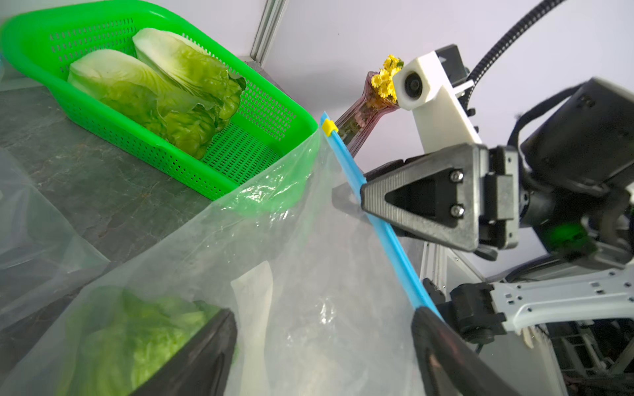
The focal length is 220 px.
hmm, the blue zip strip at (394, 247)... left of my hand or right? Right.
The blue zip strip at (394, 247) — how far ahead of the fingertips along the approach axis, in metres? 0.040 m.
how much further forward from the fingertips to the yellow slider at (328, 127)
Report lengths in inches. 4.7 in.
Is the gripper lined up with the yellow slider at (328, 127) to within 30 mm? No.
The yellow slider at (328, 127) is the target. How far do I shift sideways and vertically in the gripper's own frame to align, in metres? 0.007 m right / 0.053 m up.
